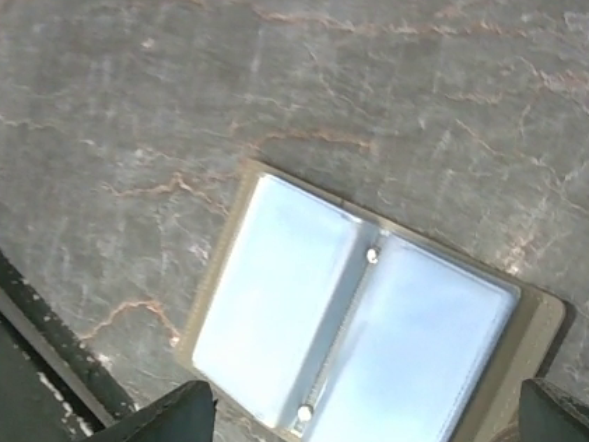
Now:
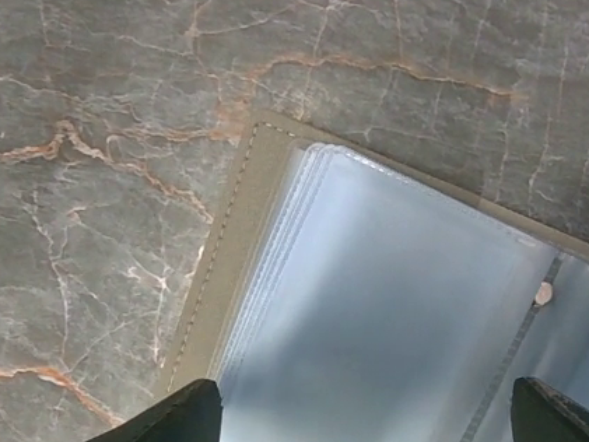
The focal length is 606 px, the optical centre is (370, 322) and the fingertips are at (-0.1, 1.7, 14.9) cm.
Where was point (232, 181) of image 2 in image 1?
[241, 199]
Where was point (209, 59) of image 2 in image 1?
[239, 137]
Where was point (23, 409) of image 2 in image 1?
[137, 325]
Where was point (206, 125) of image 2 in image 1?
[234, 170]
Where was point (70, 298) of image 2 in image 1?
[166, 263]
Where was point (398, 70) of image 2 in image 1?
[319, 138]
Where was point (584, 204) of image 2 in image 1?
[405, 205]
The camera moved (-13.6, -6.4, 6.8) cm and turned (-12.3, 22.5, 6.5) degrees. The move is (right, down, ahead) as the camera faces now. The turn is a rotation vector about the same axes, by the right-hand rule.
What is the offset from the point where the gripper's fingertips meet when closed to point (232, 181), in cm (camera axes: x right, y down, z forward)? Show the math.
Match in image 1: (241, 199)
Lens distortion: small
Without the rotation = (241, 199) rotated by (12.3, -22.5, -6.5) degrees = (-98, 49)
Disparity in x = -98 - 232 = -330 px
Pixels from centre = -98 - 370 = -468 px
Depth = (focal length * move right - pixels from centre * move ahead) / disparity = (606 * (-13.6) - (-468) * 6.8) / (-330) = (-8241.6 - (-3182.4)) / (-330) = -5059.2 / (-330) = 15.3 cm
Right of the camera = (x - centre x) * depth / focal length = (232 - 370) * 15.3 / 606 = -3.5 cm
Down from the camera = (y - centre y) * depth / focal length = (181 - 322) * 15.3 / 606 = -3.6 cm
Offset = (right, down, depth) - fingertips = (-3.5, -3.6, 15.3) - (-0.1, 1.7, 14.9) = (-3.4, -5.3, 0.4) cm
Between the fingers? no
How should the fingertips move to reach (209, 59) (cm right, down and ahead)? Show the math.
Match in image 1: (239, 137)
Lens distortion: small
Without the rotation = (239, 137) rotated by (12.3, -22.5, -6.5) degrees = (-121, -40)
Disparity in x = -121 - 209 = -330 px
Pixels from centre = -121 - 370 = -491 px
Depth = (focal length * move right - pixels from centre * move ahead) / disparity = (606 * (-13.6) - (-491) * 6.8) / (-330) = (-8241.6 - (-3338.8)) / (-330) = -4902.8 / (-330) = 14.9 cm
Right of the camera = (x - centre x) * depth / focal length = (209 - 370) * 14.9 / 606 = -4.0 cm
Down from the camera = (y - centre y) * depth / focal length = (59 - 322) * 14.9 / 606 = -6.5 cm
Offset = (right, down, depth) - fingertips = (-4.0, -6.5, 14.9) - (-0.1, 1.7, 14.9) = (-3.9, -8.2, 0.0) cm
Between the fingers? no
